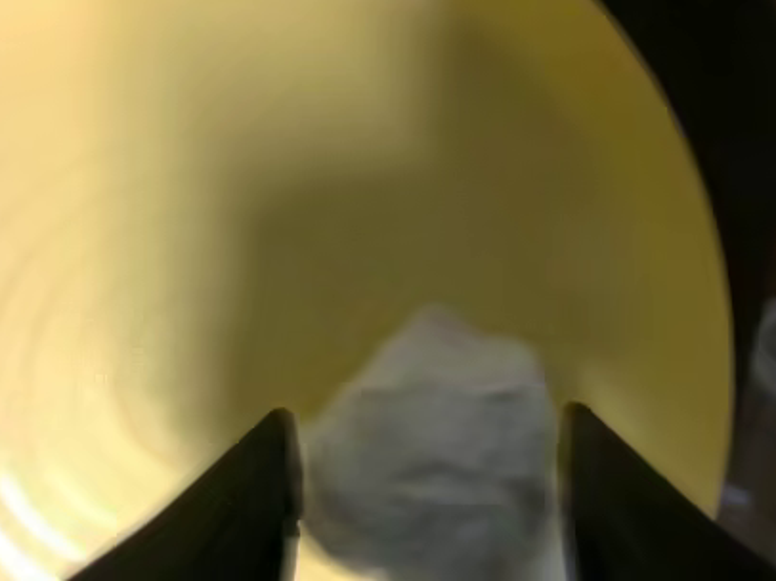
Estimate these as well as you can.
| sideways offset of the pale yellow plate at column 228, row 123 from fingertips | 0.03 metres to the left |
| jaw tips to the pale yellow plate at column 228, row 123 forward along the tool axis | 0.04 metres |
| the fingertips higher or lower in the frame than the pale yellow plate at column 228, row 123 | lower |
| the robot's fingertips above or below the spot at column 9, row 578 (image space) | above |
